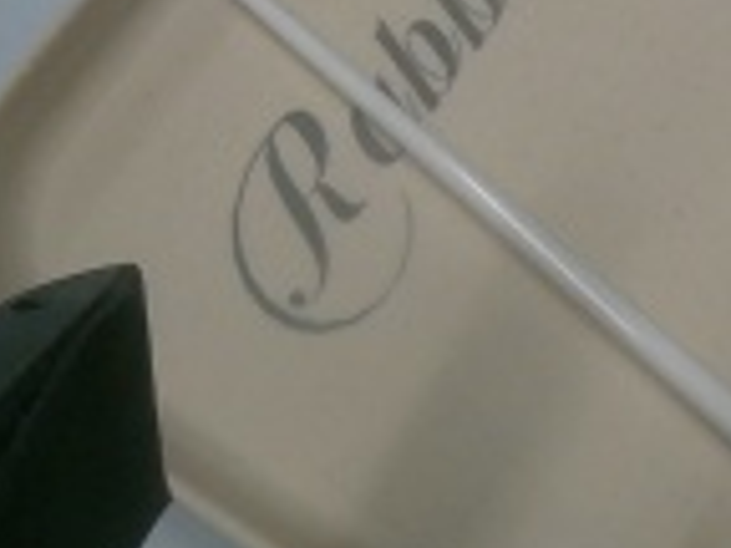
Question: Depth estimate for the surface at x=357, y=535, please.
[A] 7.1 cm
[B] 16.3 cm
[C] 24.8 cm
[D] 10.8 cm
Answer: [B]

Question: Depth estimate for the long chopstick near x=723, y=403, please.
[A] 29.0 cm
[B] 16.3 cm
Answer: [B]

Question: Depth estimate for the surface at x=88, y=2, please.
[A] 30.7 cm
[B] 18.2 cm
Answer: [B]

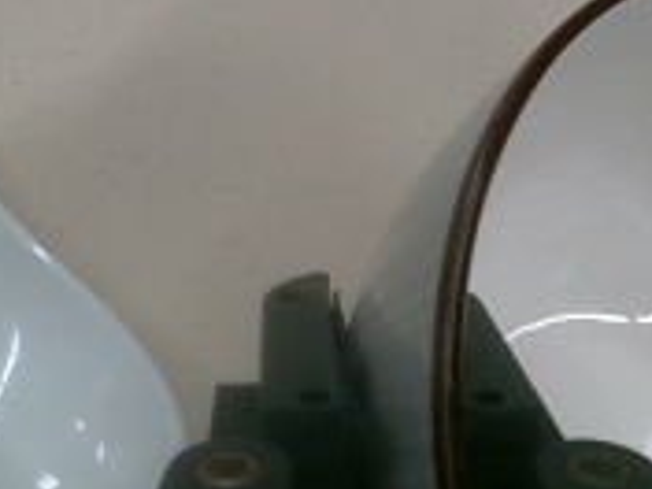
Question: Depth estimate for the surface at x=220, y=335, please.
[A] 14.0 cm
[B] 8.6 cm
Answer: [A]

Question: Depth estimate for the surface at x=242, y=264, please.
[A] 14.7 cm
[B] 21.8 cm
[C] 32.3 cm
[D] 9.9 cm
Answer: [A]

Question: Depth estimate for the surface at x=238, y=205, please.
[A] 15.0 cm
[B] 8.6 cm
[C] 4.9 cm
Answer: [A]

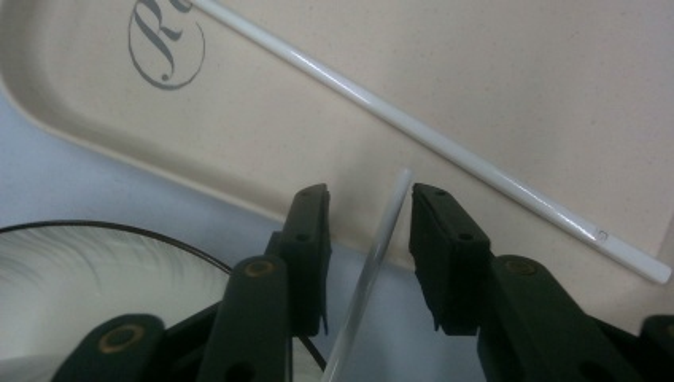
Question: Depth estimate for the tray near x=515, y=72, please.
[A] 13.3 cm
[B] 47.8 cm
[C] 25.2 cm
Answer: [A]

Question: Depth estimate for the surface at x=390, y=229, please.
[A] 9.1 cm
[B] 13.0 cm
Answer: [B]

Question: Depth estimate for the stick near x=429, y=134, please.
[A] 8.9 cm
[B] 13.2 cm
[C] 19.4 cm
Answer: [B]

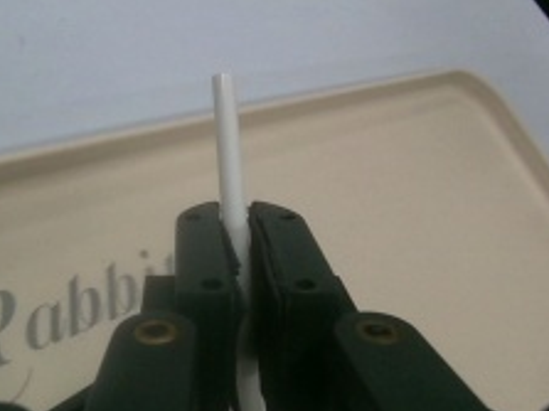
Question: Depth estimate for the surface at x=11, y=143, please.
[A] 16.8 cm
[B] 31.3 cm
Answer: [A]

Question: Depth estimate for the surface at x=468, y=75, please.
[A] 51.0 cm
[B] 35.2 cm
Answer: [B]

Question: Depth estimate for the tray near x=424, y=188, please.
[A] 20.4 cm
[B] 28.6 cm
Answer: [B]

